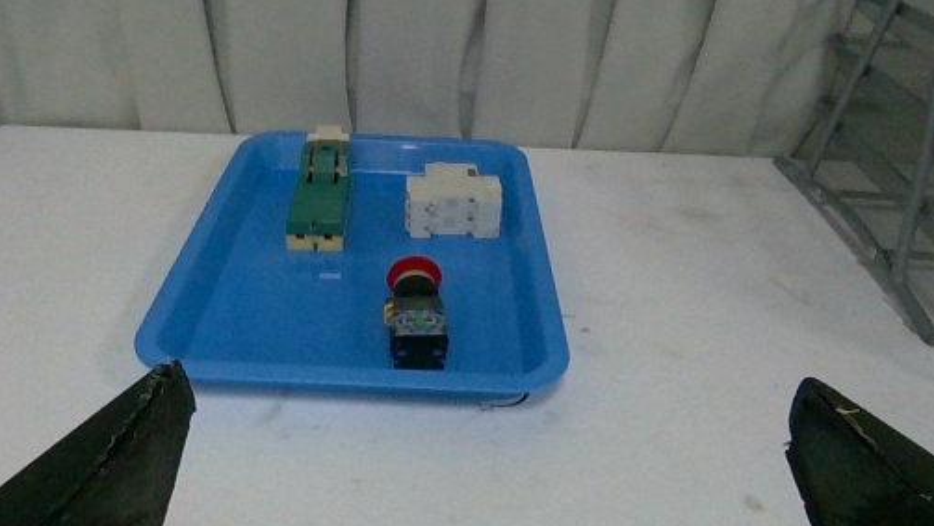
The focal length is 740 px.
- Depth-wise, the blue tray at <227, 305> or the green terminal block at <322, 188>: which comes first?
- Pretty sure it's the blue tray.
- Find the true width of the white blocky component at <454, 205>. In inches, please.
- Somewhere near 3.0 in.
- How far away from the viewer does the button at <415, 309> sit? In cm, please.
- About 47.2 cm from the camera.
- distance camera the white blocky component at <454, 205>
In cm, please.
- 59.5 cm from the camera.
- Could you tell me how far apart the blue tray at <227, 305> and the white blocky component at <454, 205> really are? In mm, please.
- Just about 193 mm.
